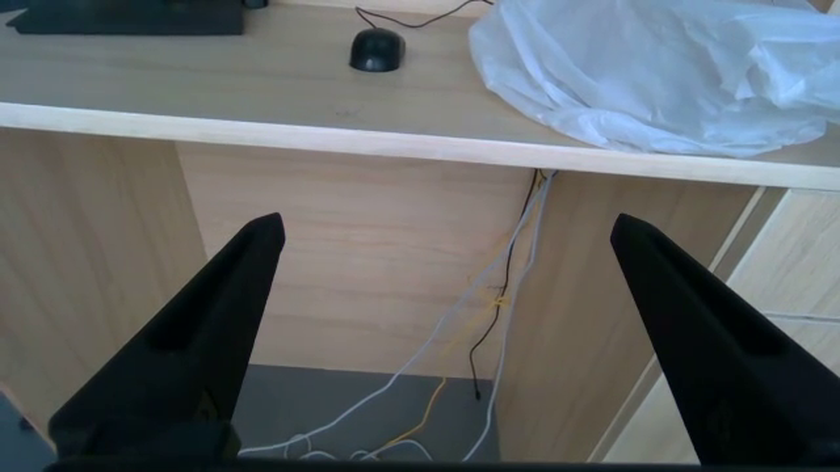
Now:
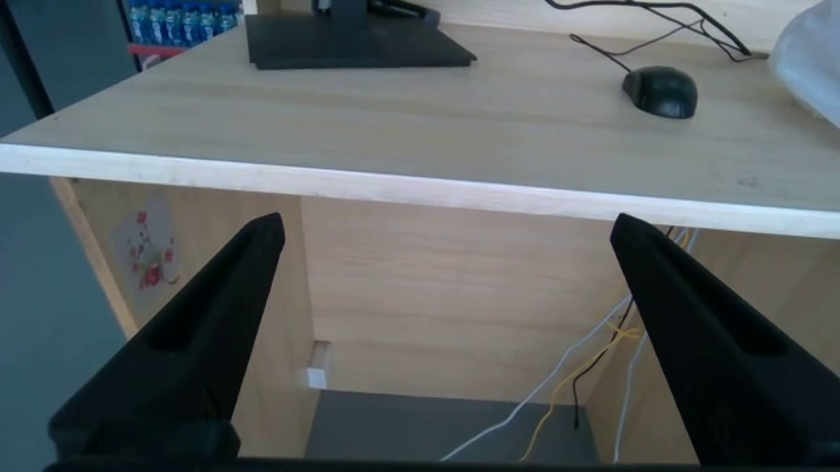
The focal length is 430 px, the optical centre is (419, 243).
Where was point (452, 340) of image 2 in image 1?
[350, 312]
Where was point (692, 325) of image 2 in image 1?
on the gripper
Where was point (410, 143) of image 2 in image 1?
[83, 88]
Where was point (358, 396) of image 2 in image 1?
[273, 368]
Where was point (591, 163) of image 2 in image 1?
[223, 101]
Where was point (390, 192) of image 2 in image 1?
[30, 121]
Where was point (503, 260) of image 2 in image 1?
[378, 232]
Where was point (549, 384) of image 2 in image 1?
[451, 358]
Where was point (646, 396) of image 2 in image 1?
[521, 365]
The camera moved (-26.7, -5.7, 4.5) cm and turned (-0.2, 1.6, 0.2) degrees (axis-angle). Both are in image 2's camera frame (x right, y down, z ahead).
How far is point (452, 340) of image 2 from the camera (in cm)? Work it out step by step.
Same point in image 1: (350, 312)
Lens distortion: small
Corrected for the turn = (350, 312) rotated by (0.2, -1.6, -0.2) degrees = (338, 311)
Parallax in x = 338 - 452 = -114 px
Pixels from centre = 338 - 419 = -81 px
Depth = (focal length * move right - pixels from centre * move ahead) / parallax = (430 * (-26.7) - (-81) * 4.5) / (-114) = (-11481 - (-364.5)) / (-114) = -11116.5 / (-114) = 97.5 cm
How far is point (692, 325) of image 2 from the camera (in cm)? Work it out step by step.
Same point in image 1: it moves with the camera, so can't triangulate
Depth ~ 9.3 cm
